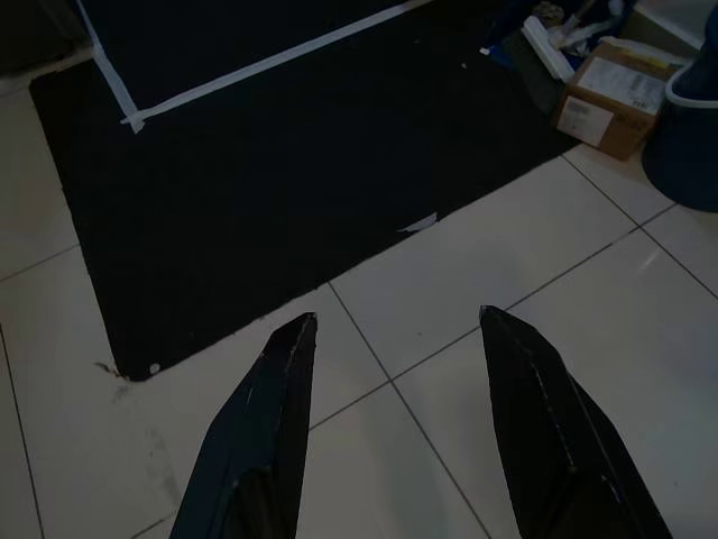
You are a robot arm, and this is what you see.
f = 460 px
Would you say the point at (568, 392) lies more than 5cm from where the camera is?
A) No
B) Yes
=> B
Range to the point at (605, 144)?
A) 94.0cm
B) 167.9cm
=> A
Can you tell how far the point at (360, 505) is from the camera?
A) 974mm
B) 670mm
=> B
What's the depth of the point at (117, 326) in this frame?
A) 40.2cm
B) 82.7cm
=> B
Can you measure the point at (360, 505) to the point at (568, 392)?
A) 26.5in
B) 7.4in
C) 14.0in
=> A
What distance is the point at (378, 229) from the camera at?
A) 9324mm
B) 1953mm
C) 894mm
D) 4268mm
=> C
